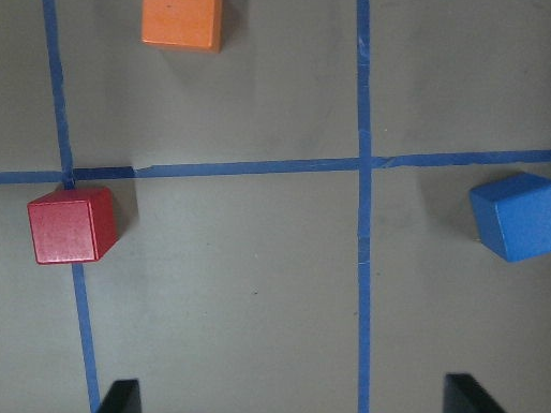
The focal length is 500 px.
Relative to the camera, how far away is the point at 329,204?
41.4 cm

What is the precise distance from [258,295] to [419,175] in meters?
0.167

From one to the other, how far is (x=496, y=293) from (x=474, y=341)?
0.155 feet

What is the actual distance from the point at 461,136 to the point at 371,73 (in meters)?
0.088

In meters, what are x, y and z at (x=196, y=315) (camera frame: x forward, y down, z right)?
(0.435, 0.096, -0.069)

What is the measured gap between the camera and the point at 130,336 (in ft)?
1.438

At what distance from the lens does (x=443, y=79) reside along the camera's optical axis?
0.395 m

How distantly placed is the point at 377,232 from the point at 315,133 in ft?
0.320

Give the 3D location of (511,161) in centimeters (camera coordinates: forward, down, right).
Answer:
(40.8, -3.6, 18.9)

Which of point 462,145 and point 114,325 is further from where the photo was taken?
point 114,325

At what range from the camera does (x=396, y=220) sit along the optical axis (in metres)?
0.418

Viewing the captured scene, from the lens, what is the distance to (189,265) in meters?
0.425

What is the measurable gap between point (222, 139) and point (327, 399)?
0.250 metres

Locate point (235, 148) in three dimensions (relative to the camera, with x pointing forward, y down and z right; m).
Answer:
(0.404, -0.047, -0.033)

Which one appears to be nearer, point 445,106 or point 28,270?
point 445,106

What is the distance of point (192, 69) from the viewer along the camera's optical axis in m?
0.391

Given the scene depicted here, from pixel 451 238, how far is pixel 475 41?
157 millimetres

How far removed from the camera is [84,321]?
0.435 meters

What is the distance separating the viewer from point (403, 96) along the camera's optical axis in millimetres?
397

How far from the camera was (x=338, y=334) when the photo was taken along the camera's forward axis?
1.441 feet
